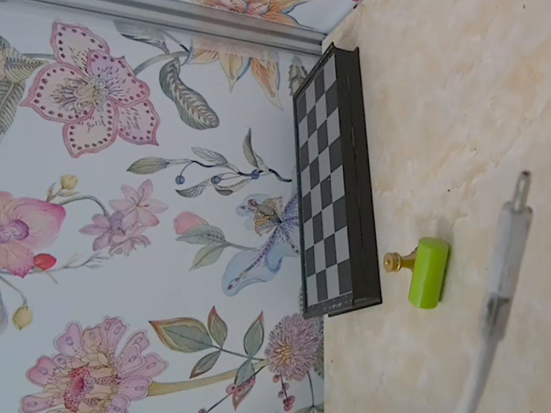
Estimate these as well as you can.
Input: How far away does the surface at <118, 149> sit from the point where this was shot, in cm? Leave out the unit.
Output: 76.0
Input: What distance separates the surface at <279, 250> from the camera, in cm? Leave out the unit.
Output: 80.6
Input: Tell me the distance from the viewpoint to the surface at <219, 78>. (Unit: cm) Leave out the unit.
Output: 80.9
